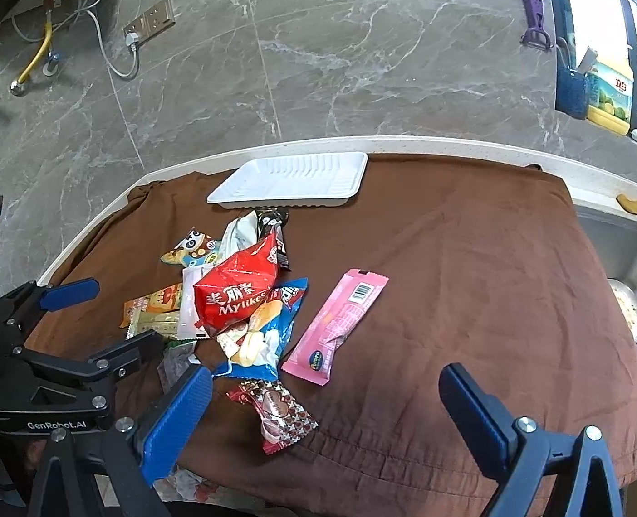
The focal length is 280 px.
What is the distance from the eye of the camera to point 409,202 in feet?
1.398

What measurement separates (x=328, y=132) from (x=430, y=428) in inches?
22.27

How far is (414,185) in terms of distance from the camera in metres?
0.464

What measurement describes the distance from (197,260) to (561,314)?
0.446 m

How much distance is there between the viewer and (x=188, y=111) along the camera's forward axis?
1.903ft

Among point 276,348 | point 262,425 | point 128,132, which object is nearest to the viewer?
point 262,425

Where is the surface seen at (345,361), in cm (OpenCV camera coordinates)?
(2.4, 9.3, 23.7)

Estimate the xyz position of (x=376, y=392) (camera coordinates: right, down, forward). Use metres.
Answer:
(0.048, 0.111, 0.209)

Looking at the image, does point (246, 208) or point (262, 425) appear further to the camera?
point (246, 208)

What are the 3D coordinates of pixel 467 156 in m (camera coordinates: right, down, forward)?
(0.307, -0.218, 0.491)

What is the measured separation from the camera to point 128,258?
0.459 meters

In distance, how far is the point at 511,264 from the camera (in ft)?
0.943

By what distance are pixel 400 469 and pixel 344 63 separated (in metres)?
0.615

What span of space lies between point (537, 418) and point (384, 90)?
0.568 m

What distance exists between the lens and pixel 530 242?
30.8 centimetres

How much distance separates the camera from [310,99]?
20.37 inches

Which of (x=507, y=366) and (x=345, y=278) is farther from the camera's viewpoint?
(x=345, y=278)

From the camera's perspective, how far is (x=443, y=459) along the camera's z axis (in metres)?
0.150

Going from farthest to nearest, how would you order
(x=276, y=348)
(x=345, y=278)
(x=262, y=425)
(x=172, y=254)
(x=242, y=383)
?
(x=172, y=254) → (x=345, y=278) → (x=276, y=348) → (x=242, y=383) → (x=262, y=425)

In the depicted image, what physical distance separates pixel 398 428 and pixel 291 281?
0.189 meters

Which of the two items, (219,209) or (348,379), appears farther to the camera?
(219,209)

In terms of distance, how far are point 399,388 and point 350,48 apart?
1.837 ft

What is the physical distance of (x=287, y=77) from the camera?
1.610ft
